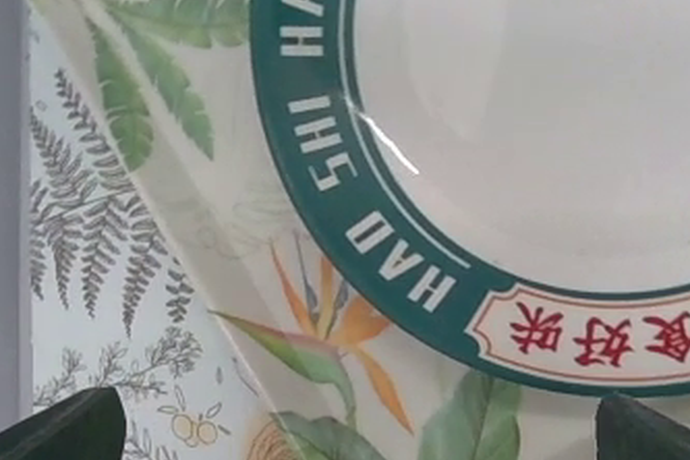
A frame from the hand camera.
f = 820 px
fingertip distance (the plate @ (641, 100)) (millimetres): 122
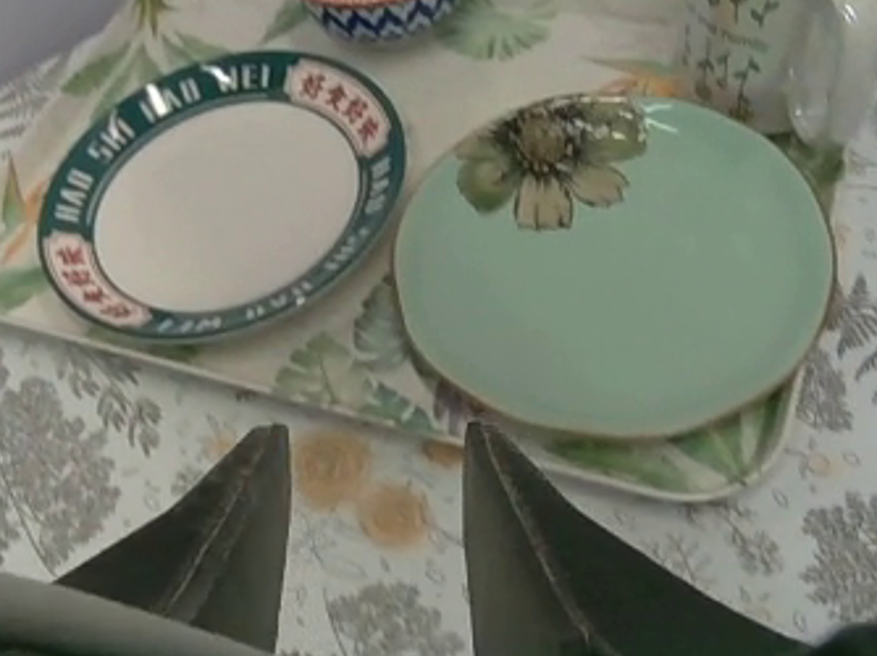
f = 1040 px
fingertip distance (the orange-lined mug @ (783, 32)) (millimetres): 395
